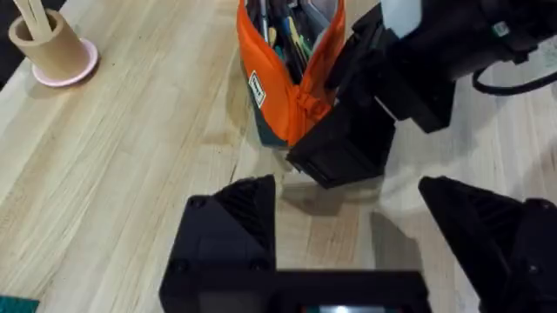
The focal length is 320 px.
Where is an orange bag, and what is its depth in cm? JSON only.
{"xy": [292, 104], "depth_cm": 29.3}
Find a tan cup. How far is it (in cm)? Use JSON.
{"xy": [58, 55], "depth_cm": 36.5}
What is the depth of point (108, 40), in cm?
43.2
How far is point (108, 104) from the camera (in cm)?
38.3
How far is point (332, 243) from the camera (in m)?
0.31
